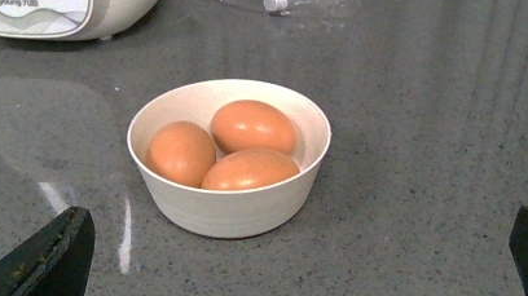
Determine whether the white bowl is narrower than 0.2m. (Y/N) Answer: Y
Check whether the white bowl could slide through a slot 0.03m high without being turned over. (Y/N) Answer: N
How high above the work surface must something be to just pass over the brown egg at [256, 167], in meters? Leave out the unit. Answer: 0.045
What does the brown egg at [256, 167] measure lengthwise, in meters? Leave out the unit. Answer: 0.049
